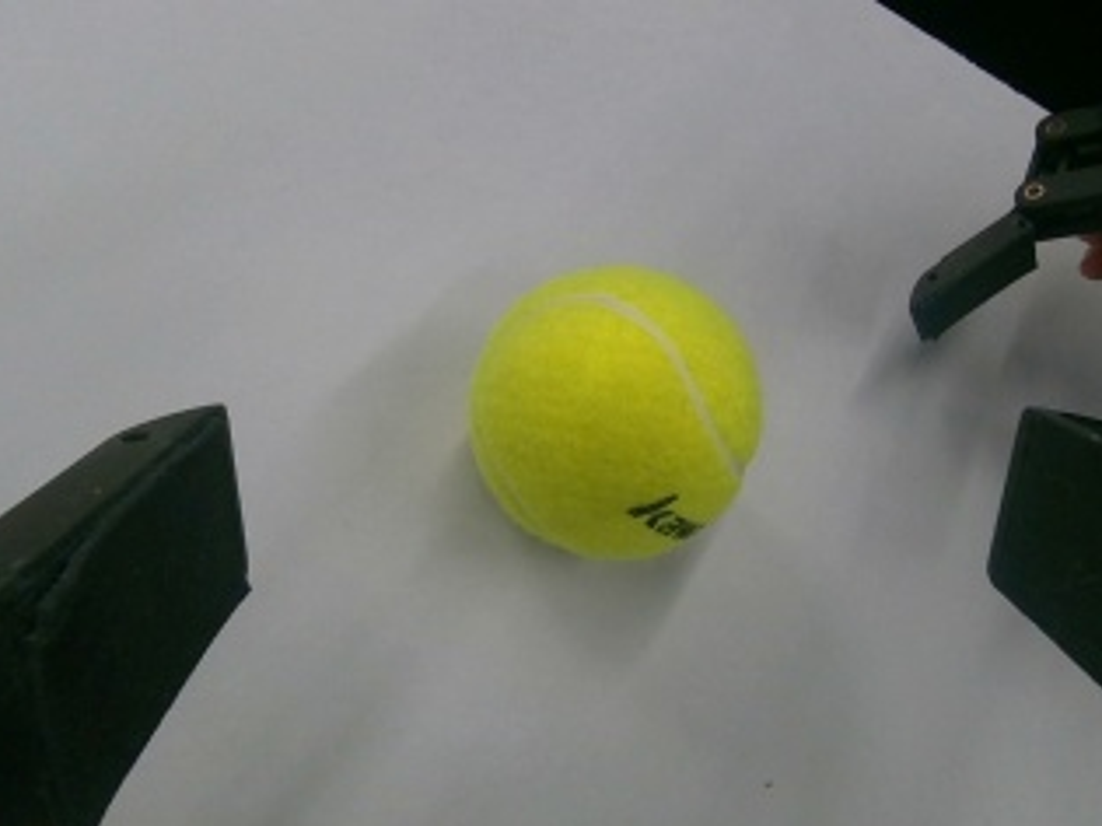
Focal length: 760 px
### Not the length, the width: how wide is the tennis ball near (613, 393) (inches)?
2.4 in.

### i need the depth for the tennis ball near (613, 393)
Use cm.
14.6 cm.

